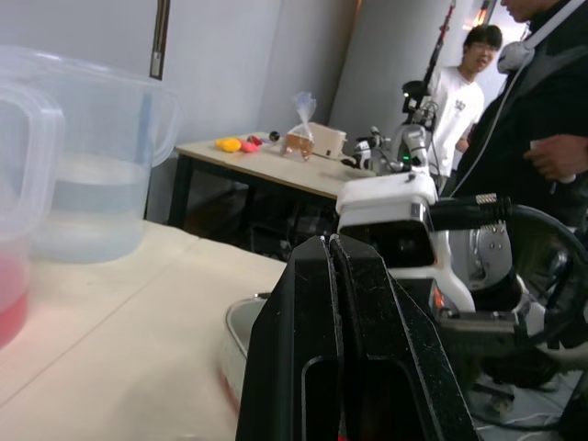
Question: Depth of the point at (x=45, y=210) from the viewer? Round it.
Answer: 31 centimeters.

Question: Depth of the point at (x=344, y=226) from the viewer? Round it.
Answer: 17 centimeters.

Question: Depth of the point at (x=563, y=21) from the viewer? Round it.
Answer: 89 centimeters.

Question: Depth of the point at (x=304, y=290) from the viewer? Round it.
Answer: 7 centimeters.

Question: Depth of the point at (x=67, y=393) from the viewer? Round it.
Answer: 32 centimeters.

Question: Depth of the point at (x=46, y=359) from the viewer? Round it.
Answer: 34 centimeters.

